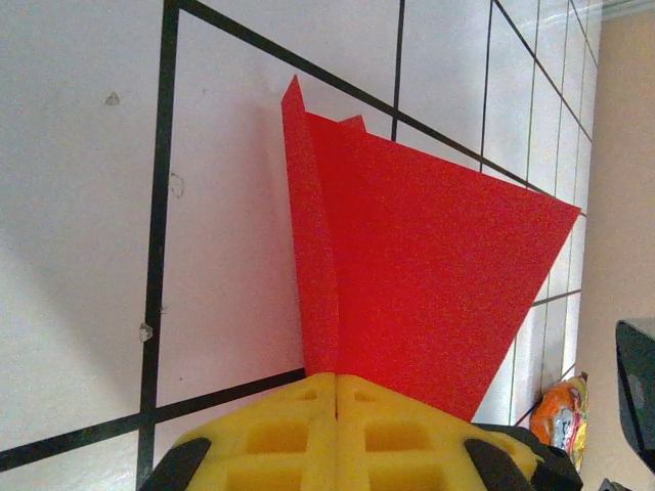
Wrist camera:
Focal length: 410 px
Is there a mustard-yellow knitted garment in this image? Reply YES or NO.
NO
Find the paper plane and give the pixel. Don't guess: give "NOT_FOUND" if it isn't shown.
(x=430, y=276)
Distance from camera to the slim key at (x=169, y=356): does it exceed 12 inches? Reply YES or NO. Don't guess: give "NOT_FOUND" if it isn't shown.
NOT_FOUND
